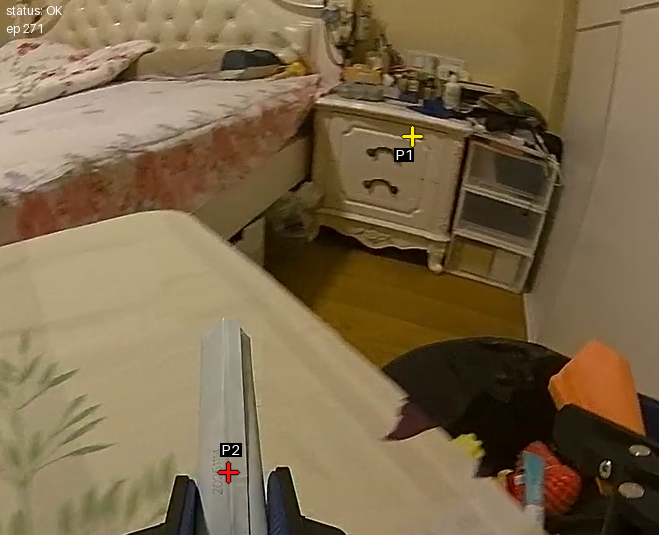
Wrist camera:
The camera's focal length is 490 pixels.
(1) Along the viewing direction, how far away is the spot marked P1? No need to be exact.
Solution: 1.6 m.
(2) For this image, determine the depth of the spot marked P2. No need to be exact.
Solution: Roughly 0.1 m from the viewpoint.
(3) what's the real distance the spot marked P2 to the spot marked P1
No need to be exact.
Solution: Just about 1.6 m.
